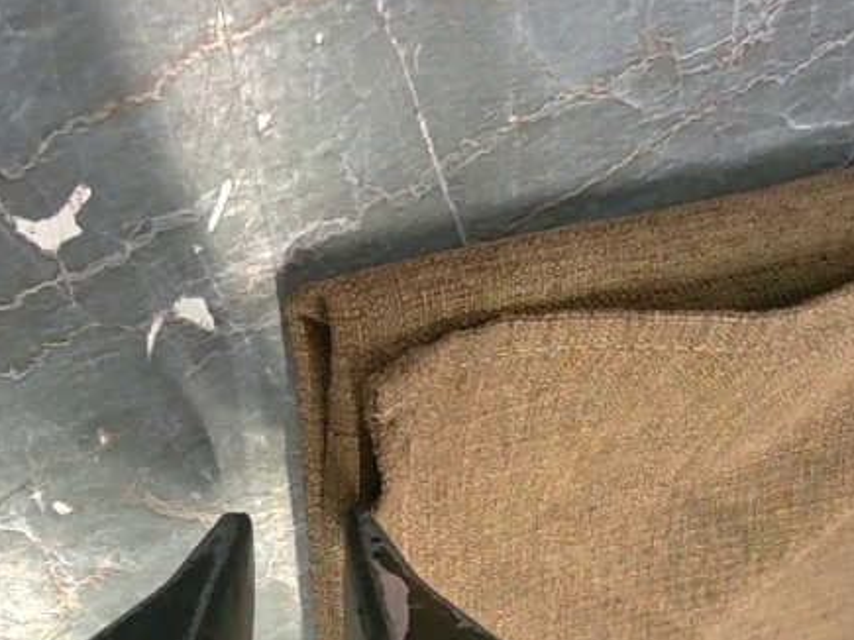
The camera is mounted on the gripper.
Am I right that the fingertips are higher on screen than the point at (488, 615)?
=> yes
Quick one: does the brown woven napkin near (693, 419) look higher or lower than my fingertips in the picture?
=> higher
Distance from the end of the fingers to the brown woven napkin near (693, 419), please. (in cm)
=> 8.8 centimetres
